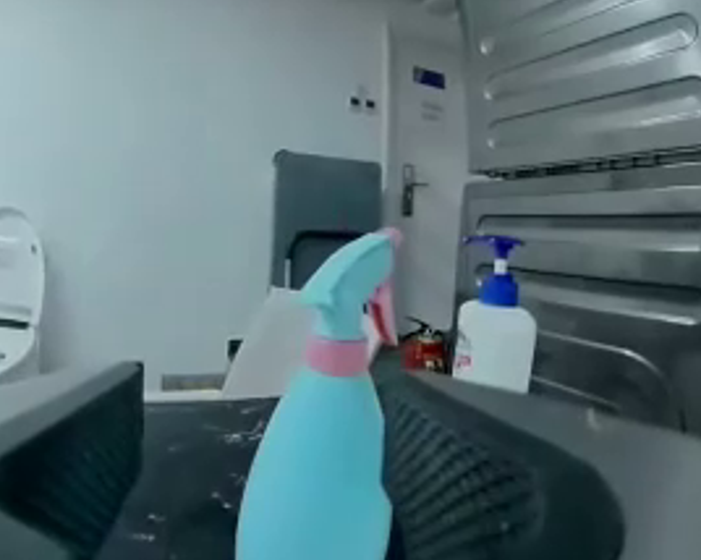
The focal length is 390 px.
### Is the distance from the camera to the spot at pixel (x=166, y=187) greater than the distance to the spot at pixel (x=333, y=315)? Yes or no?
yes

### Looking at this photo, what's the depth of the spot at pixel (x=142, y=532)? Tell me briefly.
Estimated at 21 cm.

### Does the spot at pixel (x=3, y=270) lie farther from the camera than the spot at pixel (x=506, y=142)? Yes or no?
yes

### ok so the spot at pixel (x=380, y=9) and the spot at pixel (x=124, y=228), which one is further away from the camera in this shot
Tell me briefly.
The spot at pixel (x=380, y=9) is the farther one.

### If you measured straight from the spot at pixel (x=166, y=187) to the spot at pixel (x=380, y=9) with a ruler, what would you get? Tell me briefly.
approx 181 cm

